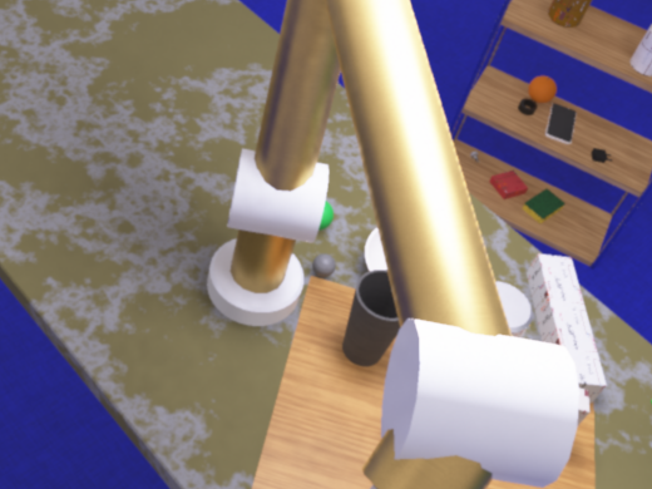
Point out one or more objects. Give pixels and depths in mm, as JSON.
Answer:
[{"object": "ball", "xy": [324, 265], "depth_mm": 1060}, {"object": "cup", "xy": [368, 326], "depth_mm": 945}, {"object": "box", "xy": [566, 317], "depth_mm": 1069}]

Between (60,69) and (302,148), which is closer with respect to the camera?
(302,148)

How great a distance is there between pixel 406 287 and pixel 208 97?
76.2cm

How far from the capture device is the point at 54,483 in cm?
180.9

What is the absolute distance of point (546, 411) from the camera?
19.41 inches

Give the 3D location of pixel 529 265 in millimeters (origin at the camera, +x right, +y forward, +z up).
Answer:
(263, 1169, -26)

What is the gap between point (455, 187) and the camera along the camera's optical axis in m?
0.578

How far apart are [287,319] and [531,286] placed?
323 millimetres

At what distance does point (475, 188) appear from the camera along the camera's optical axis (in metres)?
2.616

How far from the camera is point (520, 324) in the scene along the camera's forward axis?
94.0cm

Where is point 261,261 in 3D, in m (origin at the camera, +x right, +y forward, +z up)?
(-0.069, 0.957, -0.018)

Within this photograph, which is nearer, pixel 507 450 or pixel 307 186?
pixel 507 450

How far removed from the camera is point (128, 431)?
0.918m

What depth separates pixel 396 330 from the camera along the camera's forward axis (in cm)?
95.1

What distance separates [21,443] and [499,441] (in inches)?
61.70

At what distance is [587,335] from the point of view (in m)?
1.058

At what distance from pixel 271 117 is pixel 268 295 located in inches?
9.29

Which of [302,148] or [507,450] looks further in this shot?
[302,148]
